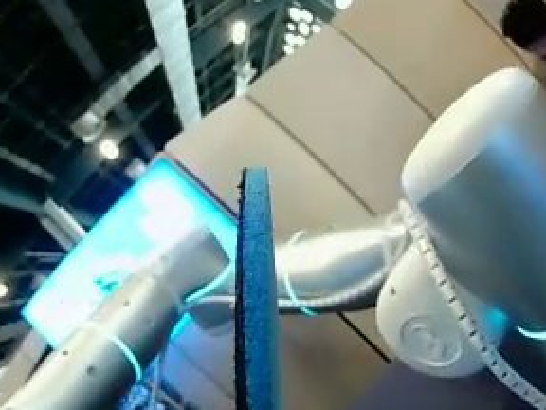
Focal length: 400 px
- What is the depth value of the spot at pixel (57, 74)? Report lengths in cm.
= 501.0
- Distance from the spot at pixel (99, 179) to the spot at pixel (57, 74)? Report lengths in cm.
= 236.8
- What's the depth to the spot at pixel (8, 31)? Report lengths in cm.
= 371.5
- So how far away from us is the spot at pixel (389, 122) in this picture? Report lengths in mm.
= 2432
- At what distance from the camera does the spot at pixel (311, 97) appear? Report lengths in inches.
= 94.4
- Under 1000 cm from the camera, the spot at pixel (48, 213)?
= yep
